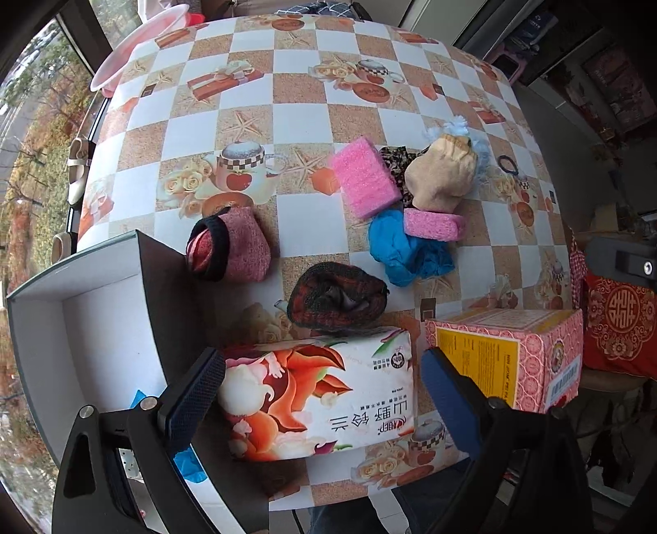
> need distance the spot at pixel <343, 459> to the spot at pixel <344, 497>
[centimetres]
Estimated: 6.5cm.
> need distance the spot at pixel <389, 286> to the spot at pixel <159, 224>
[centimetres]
Estimated: 24.6cm.
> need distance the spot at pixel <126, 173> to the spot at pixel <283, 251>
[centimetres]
Estimated: 21.8cm.
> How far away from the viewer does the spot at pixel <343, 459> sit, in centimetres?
It's roughly 22.5cm from the lens.
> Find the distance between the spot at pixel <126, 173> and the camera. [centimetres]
It's 20.9cm away.
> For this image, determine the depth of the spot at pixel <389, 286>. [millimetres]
248mm or so.
